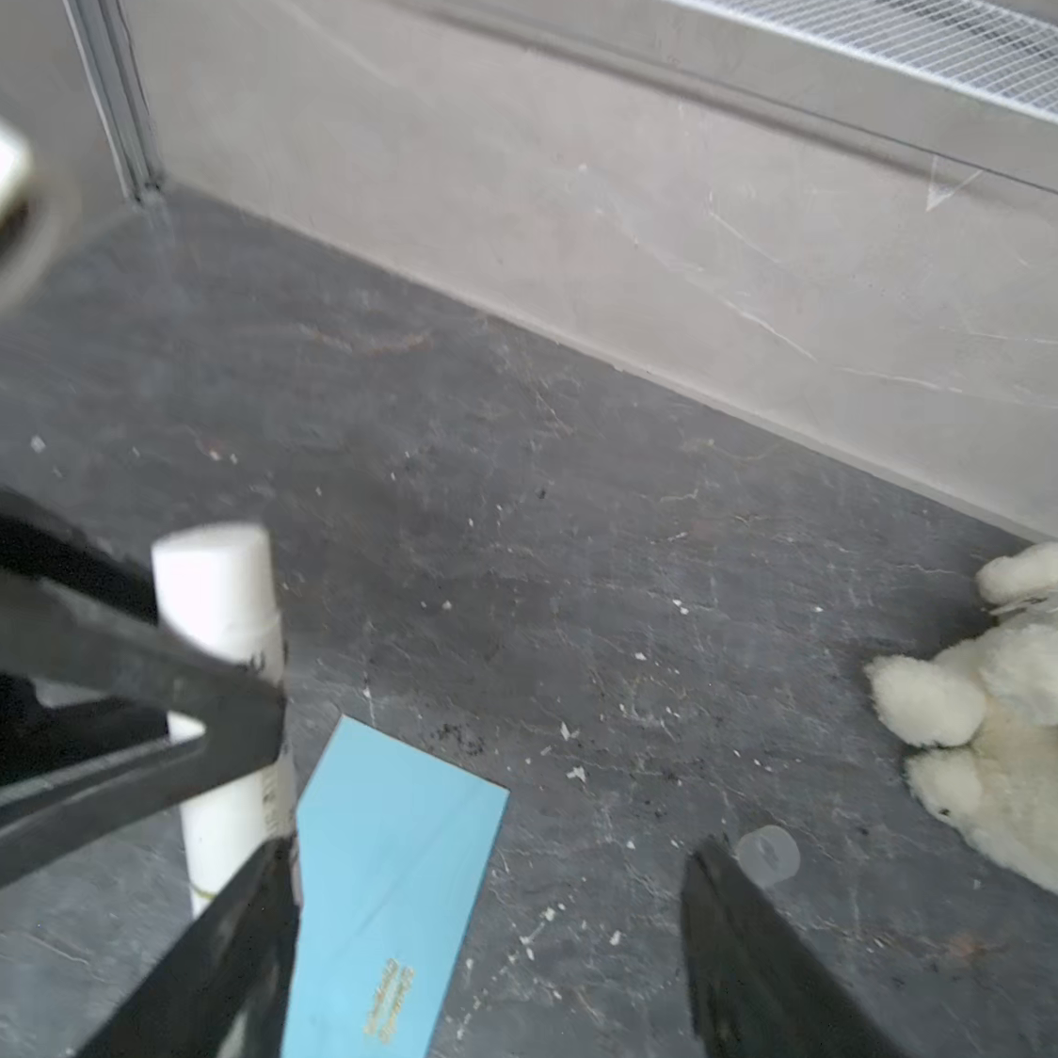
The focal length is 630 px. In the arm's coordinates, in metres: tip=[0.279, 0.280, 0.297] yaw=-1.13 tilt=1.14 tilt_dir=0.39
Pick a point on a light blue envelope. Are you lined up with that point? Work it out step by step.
Light blue envelope: pixel (397, 818)
Going straight down, the gripper lands at: (424, 990)
Gap right in the image ≈ -0.020 m
Gap up in the image ≈ 0.074 m
Image right, in the arm's axes = (cos(yaw), sin(yaw)) = (cos(-1.13), sin(-1.13)) = (0.427, -0.904)
Image up, in the arm's axes = (-sin(yaw), cos(yaw)) = (0.904, 0.427)
Move = gap right × image right + gap up × image up = -0.020 × (0.427, -0.904) + 0.074 × (0.904, 0.427) = (0.058, 0.050) m
Goal = tip + move = (0.279, 0.280) + (0.058, 0.050) = (0.337, 0.330) m
Length of the move = √(0.058² + 0.050²) = 0.077 m
Lined up (within 0.02 m)? 0.077 ≥ 0.02, so no
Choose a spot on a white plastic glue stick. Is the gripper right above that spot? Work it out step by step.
White plastic glue stick: pixel (216, 579)
Going straight down, the gripper lands at: (424, 990)
Gap right in the image ≈ -0.055 m
Gap up in the image ≈ 0.052 m
Image right, in the arm's axes = (cos(yaw), sin(yaw)) = (cos(-1.13), sin(-1.13)) = (0.427, -0.904)
Image up, in the arm's axes = (-sin(yaw), cos(yaw)) = (0.904, 0.427)
Move = gap right × image right + gap up × image up = -0.055 × (0.427, -0.904) + 0.052 × (0.904, 0.427) = (0.024, 0.072) m
Goal = tip + move = (0.279, 0.280) + (0.024, 0.072) = (0.303, 0.352) m
Length of the move = √(0.024² + 0.072²) = 0.076 m
Lined up (within 0.02 m)? 0.076 ≥ 0.02, so no
